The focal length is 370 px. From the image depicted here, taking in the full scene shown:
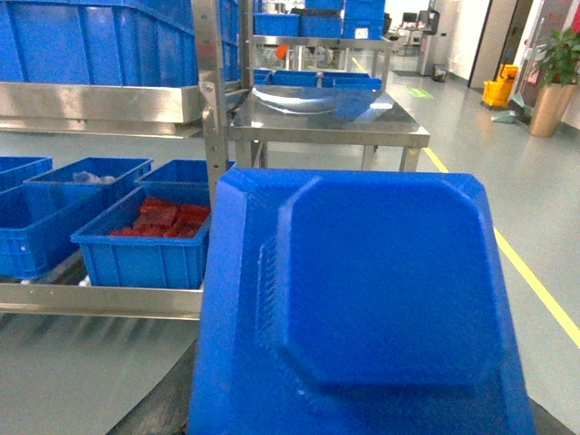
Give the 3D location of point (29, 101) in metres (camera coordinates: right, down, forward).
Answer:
(-0.551, -0.257, 0.746)

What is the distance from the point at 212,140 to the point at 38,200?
3.045 ft

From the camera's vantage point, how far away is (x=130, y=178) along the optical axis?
1598mm

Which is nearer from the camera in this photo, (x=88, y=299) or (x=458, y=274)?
(x=458, y=274)

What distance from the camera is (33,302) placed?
105.9cm

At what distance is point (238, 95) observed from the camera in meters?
1.27

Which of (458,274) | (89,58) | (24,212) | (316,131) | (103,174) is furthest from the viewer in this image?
(103,174)

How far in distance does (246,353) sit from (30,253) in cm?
125.1

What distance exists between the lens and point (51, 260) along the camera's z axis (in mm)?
1131

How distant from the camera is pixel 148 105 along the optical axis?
2.475ft

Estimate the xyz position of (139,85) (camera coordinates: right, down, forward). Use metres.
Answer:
(-0.336, -0.299, 0.769)

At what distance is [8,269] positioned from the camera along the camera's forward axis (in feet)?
3.52

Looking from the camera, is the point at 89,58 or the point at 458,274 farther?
the point at 89,58

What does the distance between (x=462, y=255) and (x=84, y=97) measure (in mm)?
866

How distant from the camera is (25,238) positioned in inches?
40.68

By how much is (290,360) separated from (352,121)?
108.3cm

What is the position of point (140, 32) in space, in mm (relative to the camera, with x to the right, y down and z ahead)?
(-323, -401, 746)

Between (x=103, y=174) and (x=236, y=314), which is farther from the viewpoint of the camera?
(x=103, y=174)

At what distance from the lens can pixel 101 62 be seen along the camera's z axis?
2.408 ft

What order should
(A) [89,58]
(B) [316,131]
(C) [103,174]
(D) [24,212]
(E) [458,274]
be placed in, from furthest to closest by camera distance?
1. (C) [103,174]
2. (D) [24,212]
3. (B) [316,131]
4. (A) [89,58]
5. (E) [458,274]

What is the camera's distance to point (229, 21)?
132.1 centimetres

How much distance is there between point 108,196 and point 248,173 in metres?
1.55

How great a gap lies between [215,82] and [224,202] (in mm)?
878
